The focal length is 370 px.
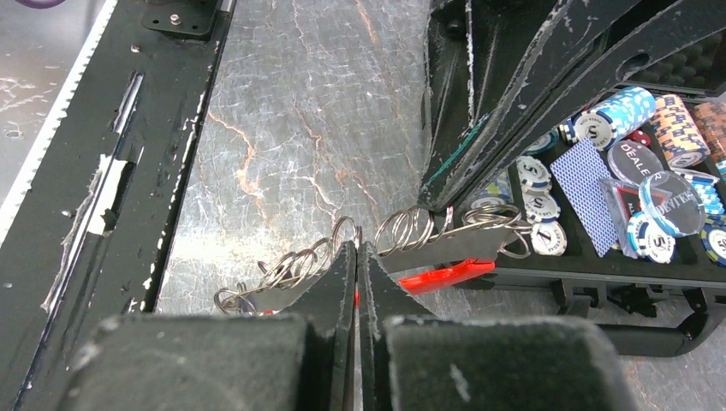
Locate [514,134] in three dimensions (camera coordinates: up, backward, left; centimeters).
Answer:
(2.5, -12.6, -5.3)

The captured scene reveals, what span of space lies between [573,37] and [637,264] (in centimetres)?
26.3

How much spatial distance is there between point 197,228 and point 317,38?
0.834ft

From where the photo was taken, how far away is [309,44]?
418 mm

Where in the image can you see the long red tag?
(445, 275)

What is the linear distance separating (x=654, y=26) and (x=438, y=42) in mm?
71

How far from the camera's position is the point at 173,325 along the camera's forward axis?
3.4 cm

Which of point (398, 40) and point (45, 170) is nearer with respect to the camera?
point (45, 170)

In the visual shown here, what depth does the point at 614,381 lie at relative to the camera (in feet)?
0.10

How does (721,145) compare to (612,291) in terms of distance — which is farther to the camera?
(721,145)

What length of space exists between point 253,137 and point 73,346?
217 mm

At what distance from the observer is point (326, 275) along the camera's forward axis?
10.6 centimetres

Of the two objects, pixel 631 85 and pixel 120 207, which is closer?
pixel 120 207

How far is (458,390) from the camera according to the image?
1.19 inches

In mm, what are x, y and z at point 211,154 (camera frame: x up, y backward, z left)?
(48, -343, 139)

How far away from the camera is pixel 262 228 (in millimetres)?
320

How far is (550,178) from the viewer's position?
33.2 centimetres

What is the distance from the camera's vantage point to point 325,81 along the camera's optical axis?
1.307 ft
